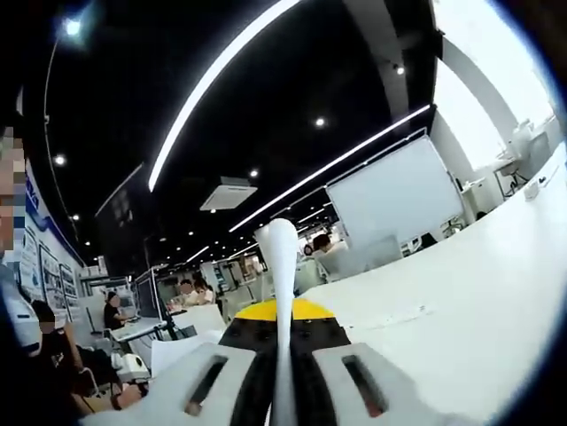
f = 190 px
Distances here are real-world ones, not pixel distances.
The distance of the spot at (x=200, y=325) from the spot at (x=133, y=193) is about 170 centimeters.
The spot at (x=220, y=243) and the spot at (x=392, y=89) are 576 centimeters apart.
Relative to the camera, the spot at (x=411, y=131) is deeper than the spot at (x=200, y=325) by 233 centimeters.
